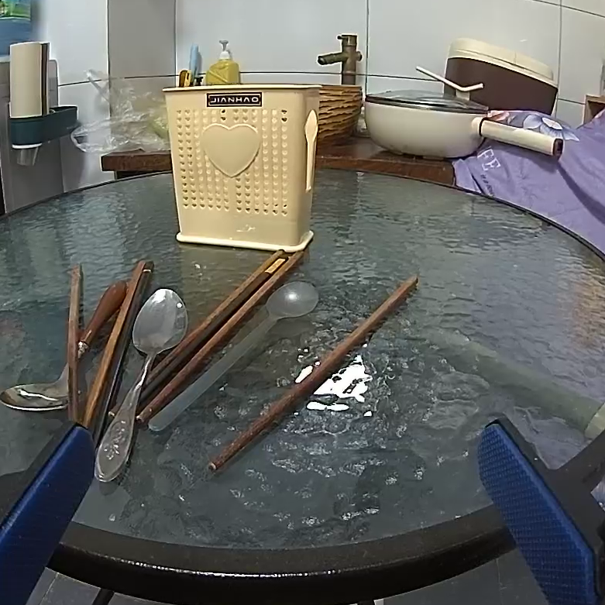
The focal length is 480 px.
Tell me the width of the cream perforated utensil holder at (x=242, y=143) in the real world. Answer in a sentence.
The breadth of the cream perforated utensil holder at (x=242, y=143) is about 13.6 cm.
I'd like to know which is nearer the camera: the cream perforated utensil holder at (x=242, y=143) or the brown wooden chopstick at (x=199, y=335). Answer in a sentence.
Comparing how far the cream perforated utensil holder at (x=242, y=143) and the brown wooden chopstick at (x=199, y=335) are from the camera, the nearer is the brown wooden chopstick.
